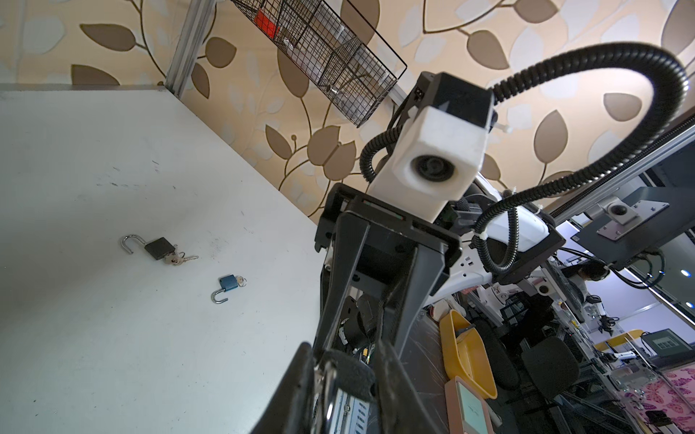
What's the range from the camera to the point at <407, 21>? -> Its depth is about 22.0 inches.
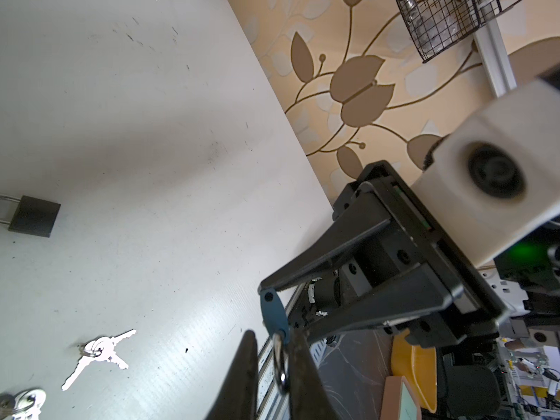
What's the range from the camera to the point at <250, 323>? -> Its depth is about 14.6 inches.
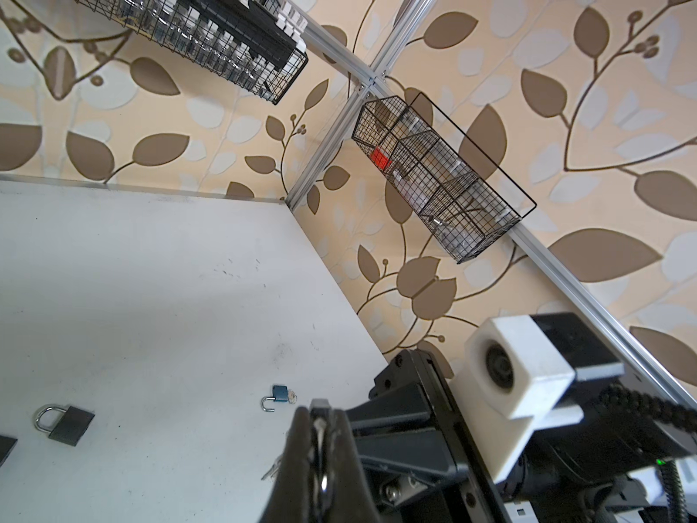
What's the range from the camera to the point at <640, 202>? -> Its depth is about 21.4 inches.
